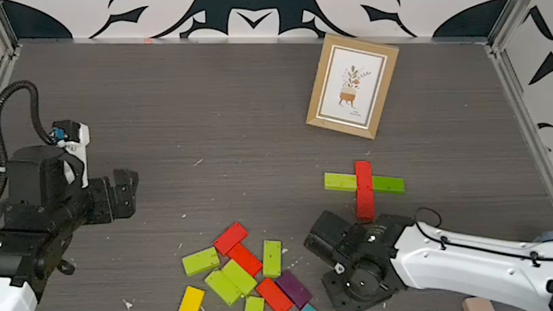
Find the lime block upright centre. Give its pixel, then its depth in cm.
(272, 246), 90.3 cm
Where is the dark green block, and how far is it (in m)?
(385, 184), 0.981 m
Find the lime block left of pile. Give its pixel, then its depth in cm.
(206, 259), 89.1 cm
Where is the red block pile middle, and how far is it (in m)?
(240, 254), 0.915 m
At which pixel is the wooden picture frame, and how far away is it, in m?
(351, 89), 1.039 m
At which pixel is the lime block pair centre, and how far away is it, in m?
(232, 283), 0.867 m
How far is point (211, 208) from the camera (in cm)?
96.0
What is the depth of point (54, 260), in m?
0.578
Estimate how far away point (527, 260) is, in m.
0.496
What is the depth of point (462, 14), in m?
1.215
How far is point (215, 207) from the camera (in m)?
0.965
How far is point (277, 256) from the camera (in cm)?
89.6
